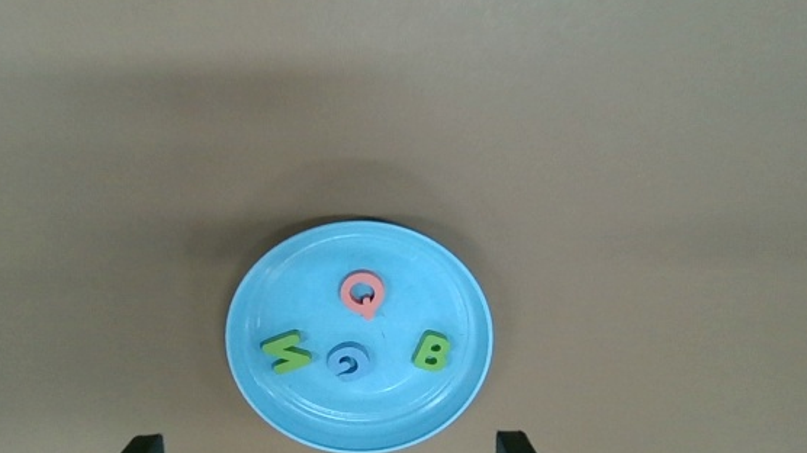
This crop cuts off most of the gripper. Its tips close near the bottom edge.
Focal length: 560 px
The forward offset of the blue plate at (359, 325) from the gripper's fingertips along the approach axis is 26.9 cm.
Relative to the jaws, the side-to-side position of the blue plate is 0.7 cm right.
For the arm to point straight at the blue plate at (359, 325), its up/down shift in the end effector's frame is 4.0 cm down.
